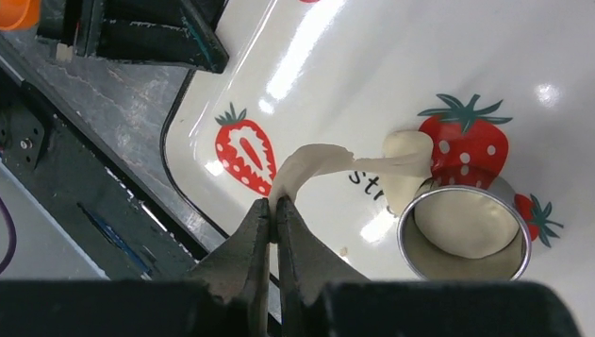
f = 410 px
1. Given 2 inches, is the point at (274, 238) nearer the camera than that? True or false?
false
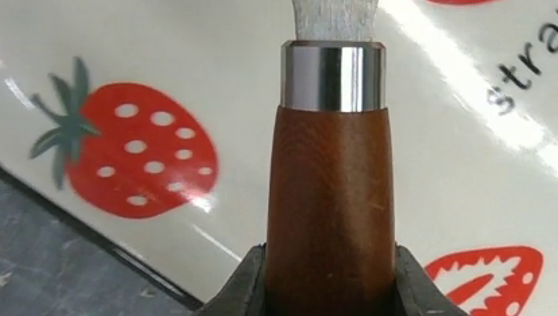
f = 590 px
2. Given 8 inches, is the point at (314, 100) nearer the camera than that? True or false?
true
